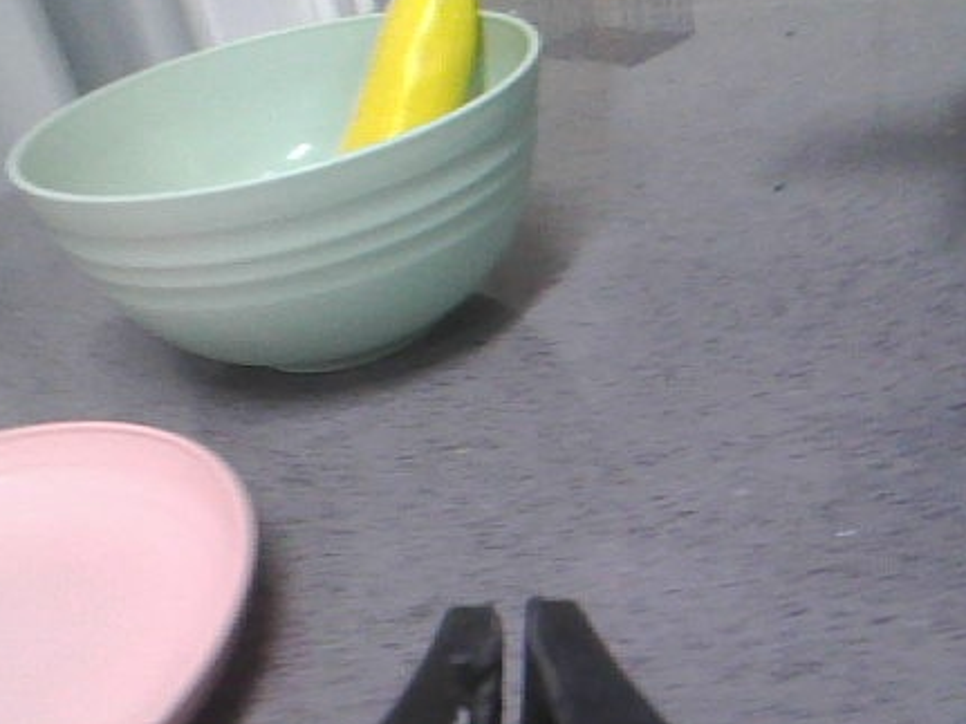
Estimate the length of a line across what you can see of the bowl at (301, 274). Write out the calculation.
Actual span ≈ 15.7 cm
Edges: (64, 250), (530, 153)
Span in the image = sqrt((530 - 64)^2 + (250 - 153)^2) = 476 px
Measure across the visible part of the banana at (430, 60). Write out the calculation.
Actual span ≈ 4.0 cm
Edges: (377, 43), (471, 74)
Span in the image = sqrt((471 - 377)^2 + (74 - 43)^2) = 99 px
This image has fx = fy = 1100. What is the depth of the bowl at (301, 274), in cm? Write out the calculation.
Depth = focal length * actual span / span in the image = 1100 * 15.7 / 476 = 36.3 cm
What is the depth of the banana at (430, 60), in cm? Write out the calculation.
Depth = focal length * actual span / span in the image = 1100 * 4.0 / 99 = 44.4 cm
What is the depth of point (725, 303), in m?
0.421
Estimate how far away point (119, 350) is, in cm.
47.0
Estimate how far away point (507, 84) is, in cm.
35.7
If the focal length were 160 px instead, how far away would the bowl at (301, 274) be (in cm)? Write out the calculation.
Depth = focal length * actual span / span in the image = 160 * 15.7 / 476 = 5.3 cm
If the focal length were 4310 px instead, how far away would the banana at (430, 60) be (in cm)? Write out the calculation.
Depth = focal length * actual span / span in the image = 4310 * 4.0 / 99 = 174.1 cm
